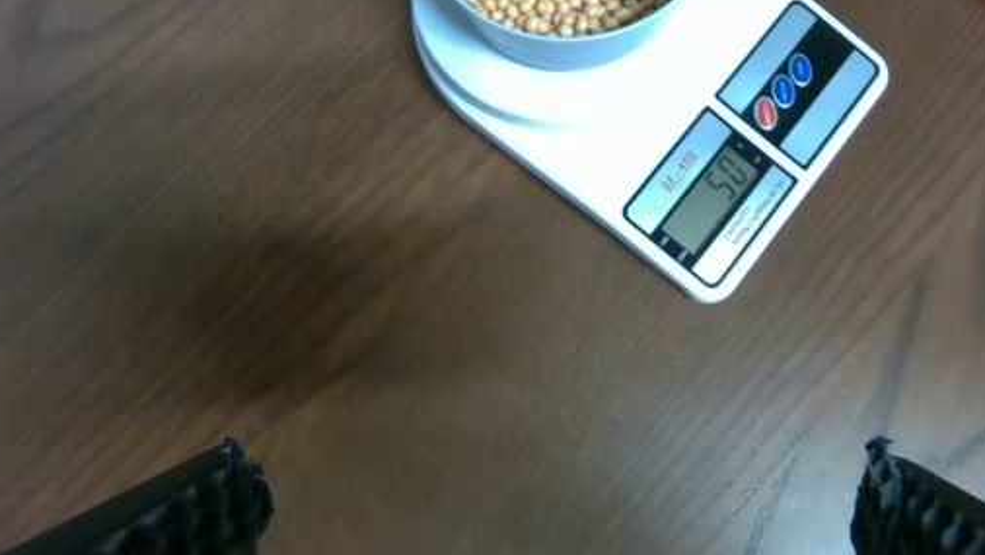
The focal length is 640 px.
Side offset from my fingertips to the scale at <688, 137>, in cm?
right 5.8
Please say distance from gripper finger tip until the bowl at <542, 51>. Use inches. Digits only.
7.8
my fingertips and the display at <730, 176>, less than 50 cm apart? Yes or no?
Yes.
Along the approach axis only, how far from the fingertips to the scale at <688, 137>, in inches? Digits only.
8.7
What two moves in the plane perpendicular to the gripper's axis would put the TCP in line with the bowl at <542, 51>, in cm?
left 0.9 and up 3.9
